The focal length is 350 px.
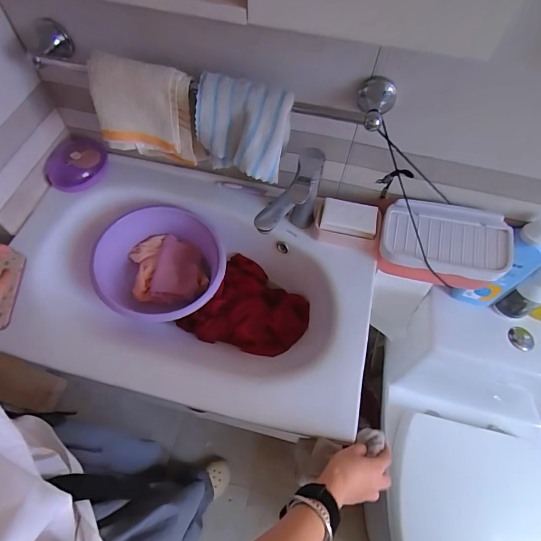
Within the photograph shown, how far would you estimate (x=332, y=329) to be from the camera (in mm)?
660

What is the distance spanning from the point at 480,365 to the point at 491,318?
0.124 metres

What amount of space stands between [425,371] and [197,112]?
85.6cm

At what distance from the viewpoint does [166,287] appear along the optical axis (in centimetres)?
73.8

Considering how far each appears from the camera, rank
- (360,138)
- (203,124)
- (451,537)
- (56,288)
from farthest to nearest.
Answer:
(451,537), (56,288), (360,138), (203,124)

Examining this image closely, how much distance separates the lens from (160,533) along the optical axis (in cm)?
52.5

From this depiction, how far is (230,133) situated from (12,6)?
414 mm

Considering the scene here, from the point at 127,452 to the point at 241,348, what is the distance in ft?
1.113

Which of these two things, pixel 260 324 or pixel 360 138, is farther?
pixel 260 324

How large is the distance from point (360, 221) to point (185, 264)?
0.380 metres

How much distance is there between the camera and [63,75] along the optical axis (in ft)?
2.127

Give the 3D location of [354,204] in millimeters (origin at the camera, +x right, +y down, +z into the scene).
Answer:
(167, -131, 711)

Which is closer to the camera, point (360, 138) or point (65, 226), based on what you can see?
point (360, 138)

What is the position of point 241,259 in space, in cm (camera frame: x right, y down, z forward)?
(-6.7, -2.5, 80.6)

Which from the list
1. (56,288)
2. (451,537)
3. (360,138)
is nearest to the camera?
(360,138)

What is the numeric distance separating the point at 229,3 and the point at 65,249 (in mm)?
568

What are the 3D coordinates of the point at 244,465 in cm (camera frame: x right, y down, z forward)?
(-8.9, 66.4, 118.9)

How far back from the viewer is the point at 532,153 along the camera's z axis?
1.939 feet

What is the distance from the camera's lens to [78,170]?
0.748 metres

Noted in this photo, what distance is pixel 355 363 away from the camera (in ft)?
1.882

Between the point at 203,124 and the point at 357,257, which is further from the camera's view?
the point at 357,257

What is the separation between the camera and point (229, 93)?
20.21 inches

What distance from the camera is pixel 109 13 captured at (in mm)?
595
